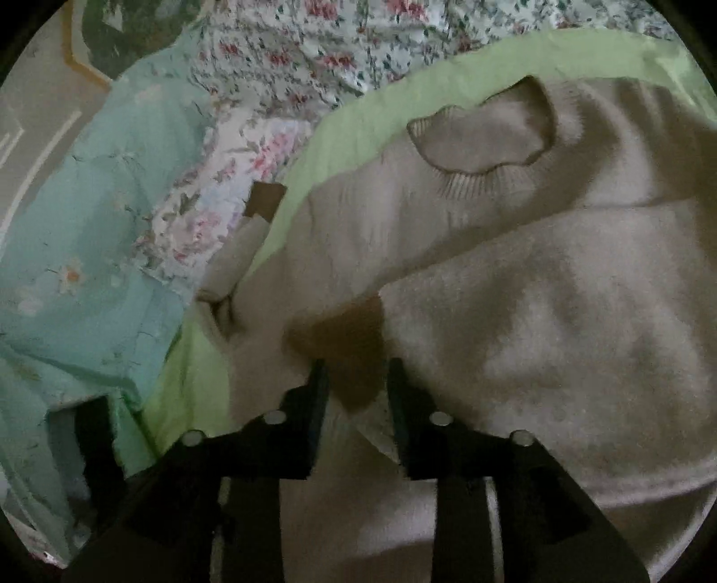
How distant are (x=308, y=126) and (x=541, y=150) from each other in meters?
0.406

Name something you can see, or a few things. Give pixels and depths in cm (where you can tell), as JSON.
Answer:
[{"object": "beige knit sweater", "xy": [515, 287]}, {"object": "ribbed round neckline", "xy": [484, 139], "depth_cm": 18.0}, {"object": "pale turquoise cloth", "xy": [90, 250]}, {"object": "smooth light-green sheet", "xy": [358, 130], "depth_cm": 31.6}]

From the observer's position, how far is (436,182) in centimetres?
19.7

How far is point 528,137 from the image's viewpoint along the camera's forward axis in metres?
0.151

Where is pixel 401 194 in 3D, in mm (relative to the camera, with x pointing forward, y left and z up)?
(214, -39, 86)

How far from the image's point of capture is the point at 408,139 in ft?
0.766

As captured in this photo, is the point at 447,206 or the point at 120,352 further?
the point at 120,352

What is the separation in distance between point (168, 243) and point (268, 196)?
0.212m

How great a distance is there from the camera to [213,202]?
1.382 ft

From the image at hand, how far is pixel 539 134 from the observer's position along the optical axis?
0.472 ft

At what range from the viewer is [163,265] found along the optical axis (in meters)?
0.421

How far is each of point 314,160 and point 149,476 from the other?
0.411m

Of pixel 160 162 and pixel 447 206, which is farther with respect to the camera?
pixel 160 162

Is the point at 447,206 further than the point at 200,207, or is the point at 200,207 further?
the point at 200,207

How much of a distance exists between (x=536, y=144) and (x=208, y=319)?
391 millimetres

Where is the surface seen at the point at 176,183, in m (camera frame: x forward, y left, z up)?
(0.407, 0.335, 0.217)

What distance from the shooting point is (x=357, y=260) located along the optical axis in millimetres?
210

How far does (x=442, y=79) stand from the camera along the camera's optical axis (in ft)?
0.778
